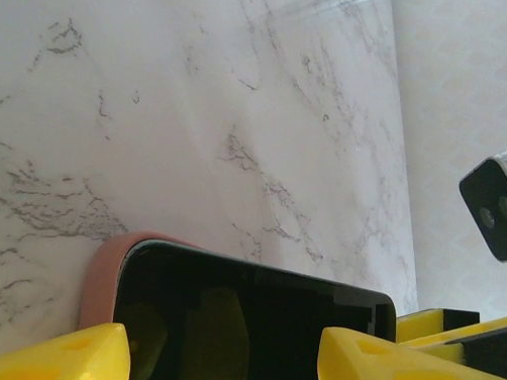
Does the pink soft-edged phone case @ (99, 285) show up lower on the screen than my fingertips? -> No.
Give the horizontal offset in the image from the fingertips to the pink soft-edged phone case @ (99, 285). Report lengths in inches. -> It comes to 1.2 in left.
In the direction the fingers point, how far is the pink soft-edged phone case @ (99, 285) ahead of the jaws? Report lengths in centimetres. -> About 1.0 cm along the axis.
